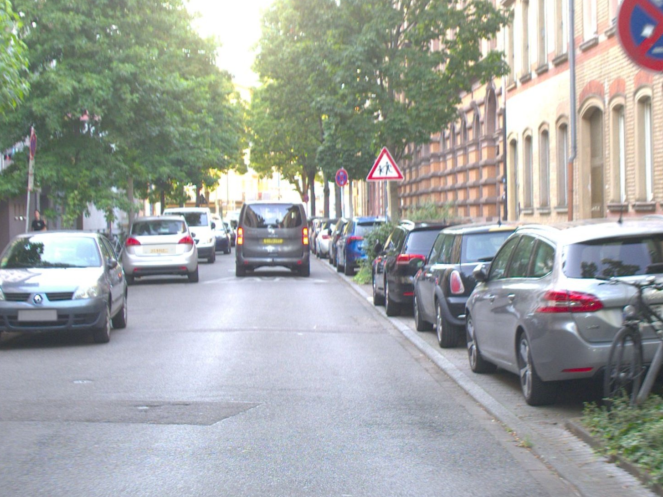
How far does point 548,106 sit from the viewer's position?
38.9 m

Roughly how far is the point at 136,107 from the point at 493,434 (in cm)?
2556

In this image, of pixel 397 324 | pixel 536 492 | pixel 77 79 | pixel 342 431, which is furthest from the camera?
pixel 77 79

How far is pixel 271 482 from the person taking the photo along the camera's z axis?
30.7ft

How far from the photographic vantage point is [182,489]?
913 cm

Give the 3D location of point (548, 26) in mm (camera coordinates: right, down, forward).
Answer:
(5366, -5445, 38625)

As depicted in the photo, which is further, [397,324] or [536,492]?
[397,324]

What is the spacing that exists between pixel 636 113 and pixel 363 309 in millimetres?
8035

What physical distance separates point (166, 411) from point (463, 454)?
125 inches

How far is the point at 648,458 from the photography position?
939 cm

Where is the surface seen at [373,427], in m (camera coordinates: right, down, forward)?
(0.32, 1.35, 11.85)

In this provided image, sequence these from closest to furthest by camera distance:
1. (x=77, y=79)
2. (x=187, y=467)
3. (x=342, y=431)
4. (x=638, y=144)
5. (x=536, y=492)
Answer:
(x=536, y=492) → (x=187, y=467) → (x=342, y=431) → (x=638, y=144) → (x=77, y=79)

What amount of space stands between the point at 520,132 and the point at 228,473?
34651 mm

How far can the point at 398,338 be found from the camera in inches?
794

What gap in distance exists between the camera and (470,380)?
48.9 feet

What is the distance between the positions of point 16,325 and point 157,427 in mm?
7744

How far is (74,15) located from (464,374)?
22176 millimetres

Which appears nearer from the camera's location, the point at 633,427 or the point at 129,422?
the point at 633,427

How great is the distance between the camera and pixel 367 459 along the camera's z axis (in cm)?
1033

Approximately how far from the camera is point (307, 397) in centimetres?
1363

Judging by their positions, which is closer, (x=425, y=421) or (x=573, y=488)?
(x=573, y=488)

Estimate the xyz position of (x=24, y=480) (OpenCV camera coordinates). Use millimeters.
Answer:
(-1873, 1407, 9506)

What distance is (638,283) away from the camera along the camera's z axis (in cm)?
1109
